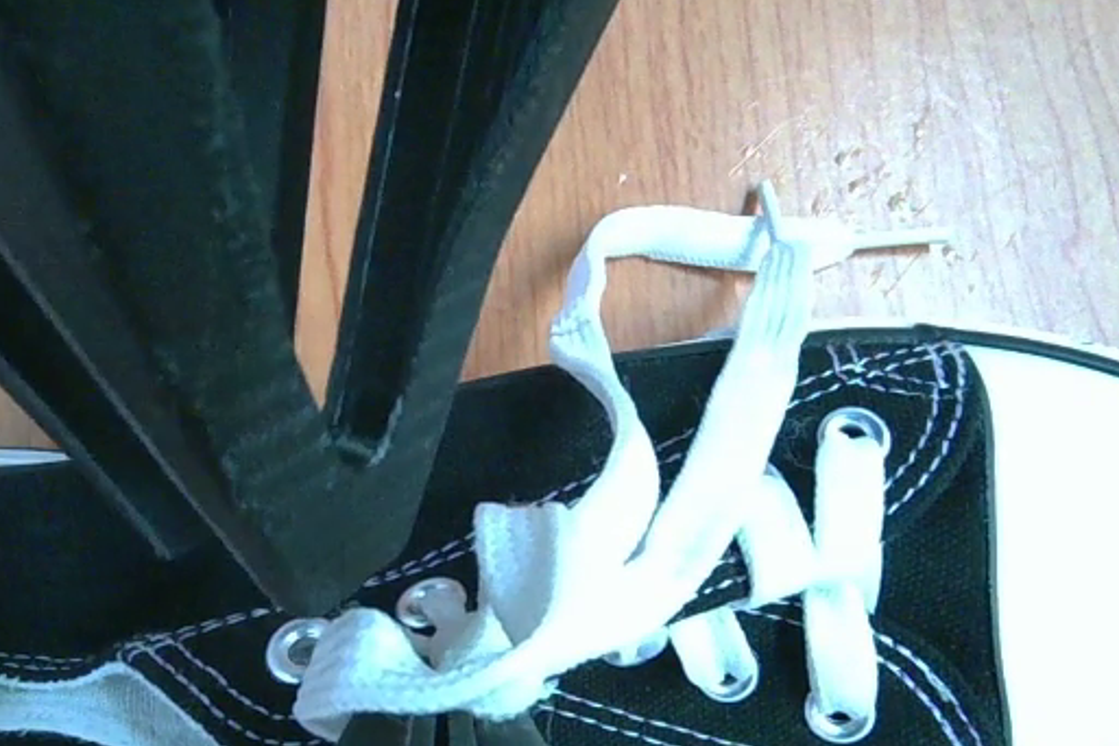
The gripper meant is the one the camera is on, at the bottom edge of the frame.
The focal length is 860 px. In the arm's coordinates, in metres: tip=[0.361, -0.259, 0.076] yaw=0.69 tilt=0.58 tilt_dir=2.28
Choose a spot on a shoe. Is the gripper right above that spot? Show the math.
Shoe: at (873, 688)
Going straight down, the gripper lands at: (443, 717)
Gap right in the image ≈ 0.060 m
Gap up in the image ≈ -0.001 m
Image right, in the arm's axes = (cos(yaw), sin(yaw)) = (cos(0.69), sin(0.69)) = (0.771, 0.637)
Image up, in the arm's axes = (-sin(yaw), cos(yaw)) = (-0.637, 0.771)
Move = gap right · image right + gap up · image up = 0.060 · (0.771, 0.637) + (-0.001) · (-0.637, 0.771) = (0.047, 0.037) m
New position = tip + move = (0.361, -0.259) + (0.047, 0.037) = (0.408, -0.222) m
Length of the move = √(0.047² + 0.037²) = 0.060 m
Lined up (within 0.02 m)? 0.060 ≥ 0.02, so no
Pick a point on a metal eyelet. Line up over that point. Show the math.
Metal eyelet: at (293, 644)
Going straight down, the gripper lands at: (443, 717)
Gap right in the image ≈ -0.019 m
Gap up in the image ≈ 0.007 m
Image right, in the arm's axes = (cos(yaw), sin(yaw)) = (cos(0.69), sin(0.69)) = (0.771, 0.637)
Image up, in the arm's axes = (-sin(yaw), cos(yaw)) = (-0.637, 0.771)
Move = gap right · image right + gap up · image up = -0.019 · (0.771, 0.637) + 0.007 · (-0.637, 0.771) = (-0.019, -0.007) m
New position = tip + move = (0.361, -0.259) + (-0.019, -0.007) = (0.342, -0.266) m
Length of the move = √((-0.019)² + (-0.007)²) = 0.02025 m
Already lined up (within 0.02 m)? 0.02025 ≥ 0.02, so no
